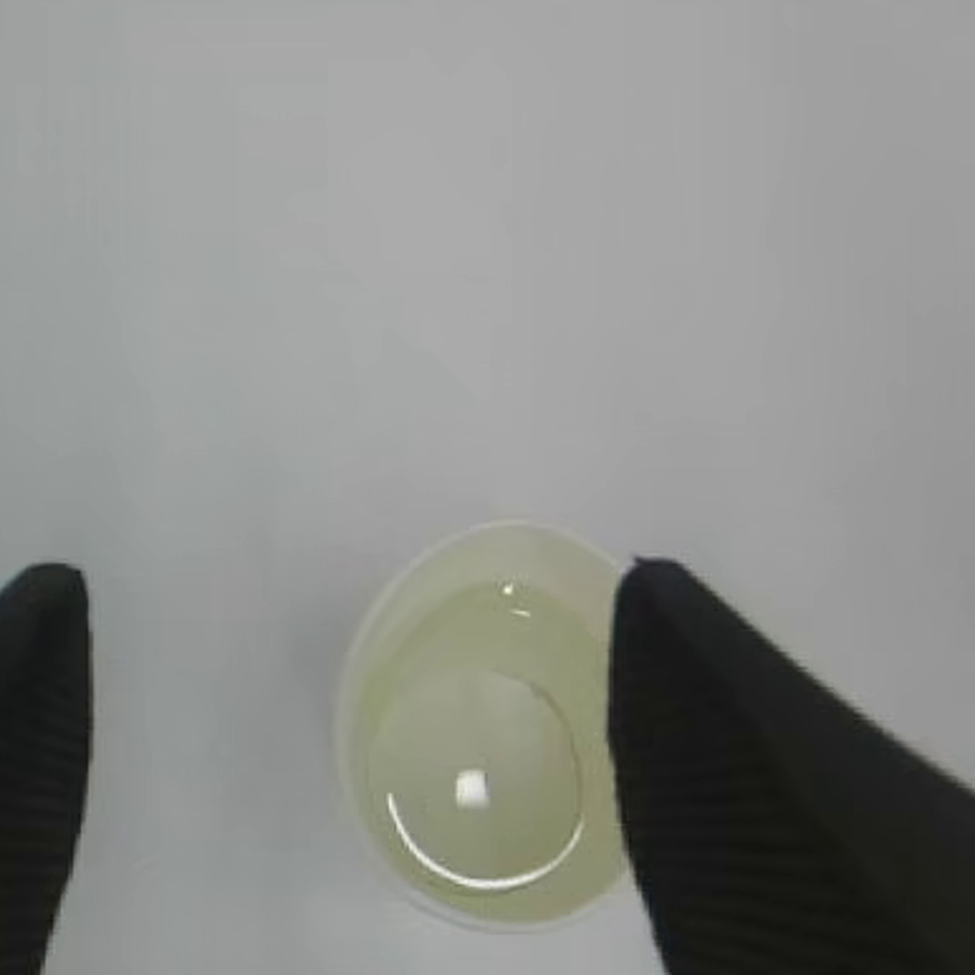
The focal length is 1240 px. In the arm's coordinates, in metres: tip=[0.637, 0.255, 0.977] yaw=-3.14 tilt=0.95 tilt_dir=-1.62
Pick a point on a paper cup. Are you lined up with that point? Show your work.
Paper cup: at (493, 761)
Going straight down, the gripper lands at: (278, 953)
Error right in the image: about 0.052 m
Error up in the image: about 0.042 m
Image right, in the arm's axes = (cos(yaw), sin(yaw)) = (cos(-3.14), sin(-3.14)) = (-1.000, -0.002)
Image up, in the arm's axes = (-sin(yaw), cos(yaw)) = (0.002, -1.000)
Move = error right * image right + error up * image up = 0.052 * (-1.000, -0.002) + 0.042 * (0.002, -1.000) = (-0.052, -0.042) m
Goal = tip + move = (0.637, 0.255) + (-0.052, -0.042) = (0.585, 0.213) m
Length of the move = sqrt((-0.052)^2 + (-0.042)^2) = 0.067 m
Lined up (within 0.02 m)? 0.067 >= 0.02, so no
